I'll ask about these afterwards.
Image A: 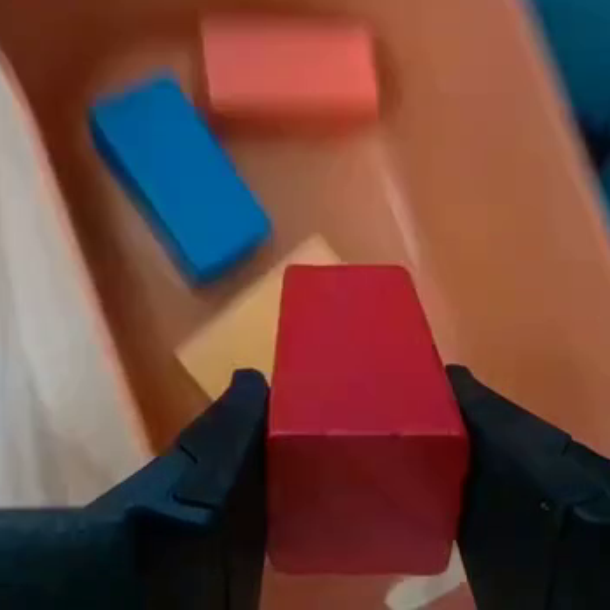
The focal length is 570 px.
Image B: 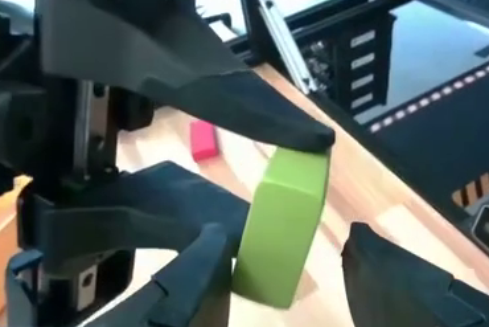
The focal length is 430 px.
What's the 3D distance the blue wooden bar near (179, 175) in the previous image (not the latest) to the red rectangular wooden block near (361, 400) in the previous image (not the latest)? around 11 centimetres
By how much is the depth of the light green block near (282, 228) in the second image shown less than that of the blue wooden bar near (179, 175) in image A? 8 centimetres
